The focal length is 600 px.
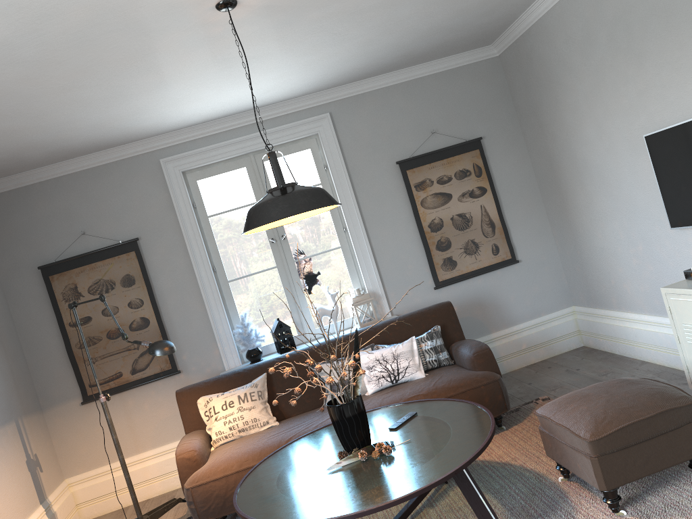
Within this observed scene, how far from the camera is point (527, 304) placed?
524 centimetres

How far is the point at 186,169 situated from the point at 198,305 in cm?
111

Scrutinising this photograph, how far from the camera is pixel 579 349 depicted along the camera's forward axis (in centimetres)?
521

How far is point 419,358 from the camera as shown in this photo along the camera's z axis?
4.19 metres

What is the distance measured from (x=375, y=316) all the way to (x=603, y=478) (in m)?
2.54

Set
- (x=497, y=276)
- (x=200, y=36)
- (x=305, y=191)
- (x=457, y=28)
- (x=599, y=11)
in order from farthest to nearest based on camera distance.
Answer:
(x=497, y=276) → (x=457, y=28) → (x=599, y=11) → (x=200, y=36) → (x=305, y=191)

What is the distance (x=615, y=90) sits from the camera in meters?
3.88

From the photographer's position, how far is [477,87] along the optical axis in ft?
17.1

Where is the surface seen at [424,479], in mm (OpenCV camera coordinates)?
(314, 893, 2389)

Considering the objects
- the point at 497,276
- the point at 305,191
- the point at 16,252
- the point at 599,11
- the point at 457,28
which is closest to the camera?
the point at 305,191

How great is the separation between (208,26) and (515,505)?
9.30ft

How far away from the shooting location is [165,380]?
482cm

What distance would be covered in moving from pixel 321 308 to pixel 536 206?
211cm

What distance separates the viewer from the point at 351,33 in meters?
3.80

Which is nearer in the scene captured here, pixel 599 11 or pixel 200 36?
pixel 200 36

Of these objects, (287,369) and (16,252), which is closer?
(287,369)

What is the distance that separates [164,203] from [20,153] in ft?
3.56

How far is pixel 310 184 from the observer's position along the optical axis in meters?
5.05

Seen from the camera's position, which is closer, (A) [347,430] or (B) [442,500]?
(A) [347,430]

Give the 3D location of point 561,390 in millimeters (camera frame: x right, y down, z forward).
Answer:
(1559, 975, 4341)

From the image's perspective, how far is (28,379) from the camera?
15.2 feet

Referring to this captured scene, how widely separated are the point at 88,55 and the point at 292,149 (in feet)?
7.35

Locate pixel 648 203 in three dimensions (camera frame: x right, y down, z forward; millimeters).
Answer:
(1969, -338, 3901)
